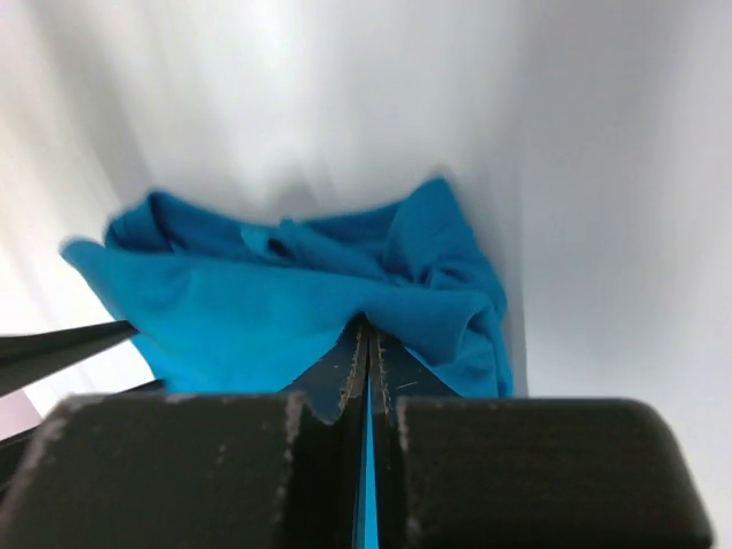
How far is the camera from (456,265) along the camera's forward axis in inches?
6.09

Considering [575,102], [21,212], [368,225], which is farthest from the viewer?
[21,212]

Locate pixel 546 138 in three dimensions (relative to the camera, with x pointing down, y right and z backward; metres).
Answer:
(-0.041, 0.052, -0.132)

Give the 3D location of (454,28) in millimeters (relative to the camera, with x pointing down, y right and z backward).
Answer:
(-74, 25, -133)

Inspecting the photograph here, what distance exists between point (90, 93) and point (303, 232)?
0.525 ft

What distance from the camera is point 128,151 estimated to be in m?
0.247

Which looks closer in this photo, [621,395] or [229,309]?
[621,395]

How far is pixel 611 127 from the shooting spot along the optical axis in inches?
4.81

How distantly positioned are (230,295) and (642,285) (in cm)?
15.9

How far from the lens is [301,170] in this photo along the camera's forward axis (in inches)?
7.36

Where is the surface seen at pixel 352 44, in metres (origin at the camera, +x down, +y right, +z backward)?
(-0.078, -0.006, -0.151)

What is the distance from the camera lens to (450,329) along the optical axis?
0.142 meters

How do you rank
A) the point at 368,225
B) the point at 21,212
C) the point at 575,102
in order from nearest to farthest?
the point at 575,102
the point at 368,225
the point at 21,212

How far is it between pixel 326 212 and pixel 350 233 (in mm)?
17

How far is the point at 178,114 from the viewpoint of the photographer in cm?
21.2

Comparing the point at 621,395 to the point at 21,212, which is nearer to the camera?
the point at 621,395

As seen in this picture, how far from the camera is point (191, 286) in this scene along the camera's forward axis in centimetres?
21.0

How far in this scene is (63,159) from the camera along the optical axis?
0.291 meters

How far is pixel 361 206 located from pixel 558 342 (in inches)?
3.51

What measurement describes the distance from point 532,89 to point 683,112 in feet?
0.126

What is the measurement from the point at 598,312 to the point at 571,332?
12mm

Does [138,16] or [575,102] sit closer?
[575,102]

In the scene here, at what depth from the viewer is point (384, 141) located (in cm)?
16.1
